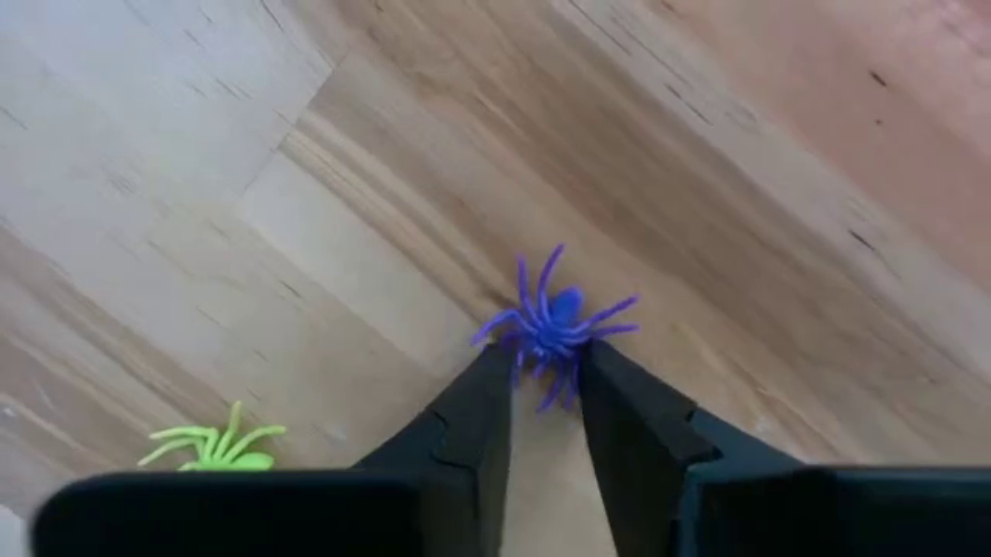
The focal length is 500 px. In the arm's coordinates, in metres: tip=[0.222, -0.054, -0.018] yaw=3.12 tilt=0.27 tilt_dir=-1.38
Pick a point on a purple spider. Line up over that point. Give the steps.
Purple spider: at (553, 316)
Spot straight below the gripper: (552, 364)
Gap right in the picture ≈ 0.001 m
Gap up in the picture ≈ 0.011 m
Picture right, in the arm's axes = (cos(yaw), sin(yaw)) = (cos(3.12), sin(3.12)) = (-1.000, 0.022)
Picture up, in the arm's axes = (-sin(yaw), cos(yaw)) = (-0.022, -1.000)
Move = gap right × picture right + gap up × picture up = 0.001 × (-1.000, 0.022) + 0.011 × (-0.022, -1.000) = (-0.001, -0.011) m
New position = tip + move = (0.222, -0.054) + (-0.001, -0.011) = (0.221, -0.065) m
Length of the move = √((-0.001)² + (-0.011)²) = 0.011 m
Lined up to begin with (within 0.02 m)? 0.011 < 0.02, so yes
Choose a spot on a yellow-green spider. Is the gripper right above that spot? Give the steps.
Yellow-green spider: at (217, 446)
Spot straight below the gripper: (552, 364)
Gap right in the picture ≈ -0.075 m
Gap up in the picture ≈ -0.020 m
Picture right, in the arm's axes = (cos(yaw), sin(yaw)) = (cos(3.12), sin(3.12)) = (-1.000, 0.022)
Picture up, in the arm's axes = (-sin(yaw), cos(yaw)) = (-0.022, -1.000)
Move = gap right × picture right + gap up × picture up = -0.075 × (-1.000, 0.022) + (-0.020) × (-0.022, -1.000) = (0.075, 0.018) m
New position = tip + move = (0.222, -0.054) + (0.075, 0.018) = (0.297, -0.036) m
Length of the move = √(0.075² + 0.018²) = 0.077 m
Lined up (within 0.02 m)? 0.077 ≥ 0.02, so no
